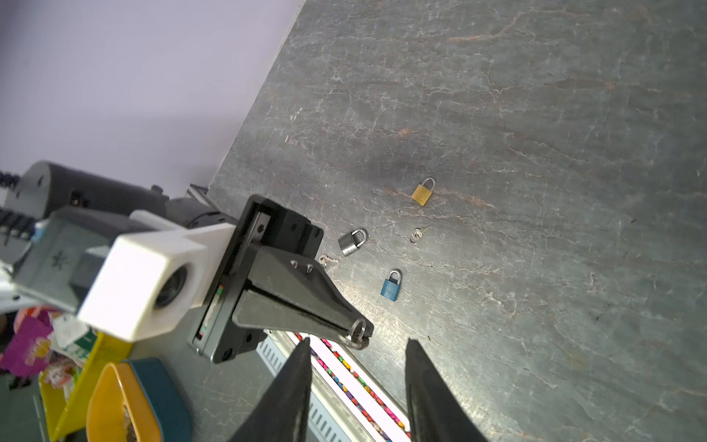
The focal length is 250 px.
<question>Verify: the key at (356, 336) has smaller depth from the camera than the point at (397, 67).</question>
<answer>yes</answer>
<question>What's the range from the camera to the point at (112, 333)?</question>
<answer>8.5 cm</answer>
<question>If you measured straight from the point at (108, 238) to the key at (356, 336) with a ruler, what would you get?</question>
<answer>12.0 cm</answer>
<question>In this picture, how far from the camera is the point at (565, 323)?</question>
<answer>29.7 cm</answer>
